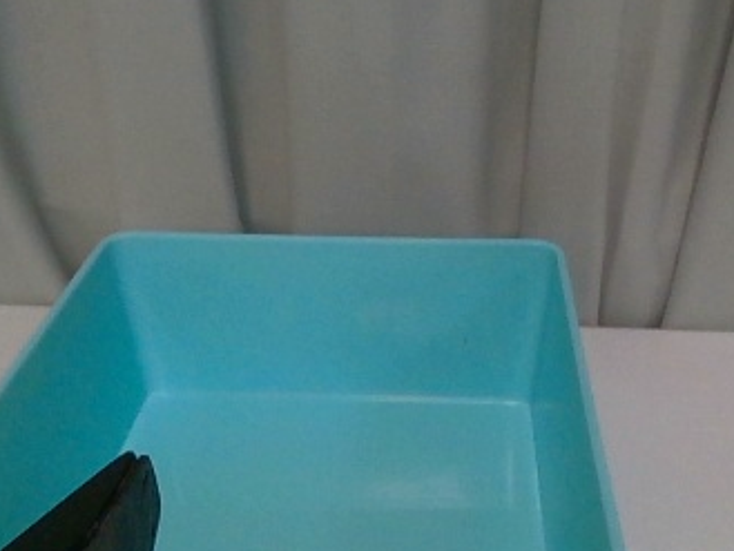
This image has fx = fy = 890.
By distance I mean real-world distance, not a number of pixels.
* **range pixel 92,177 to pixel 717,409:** 0.40 metres
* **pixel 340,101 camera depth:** 0.50 metres
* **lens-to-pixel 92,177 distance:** 0.56 metres
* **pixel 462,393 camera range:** 0.51 metres
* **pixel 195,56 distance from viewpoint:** 0.49 metres
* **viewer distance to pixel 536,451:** 0.47 metres
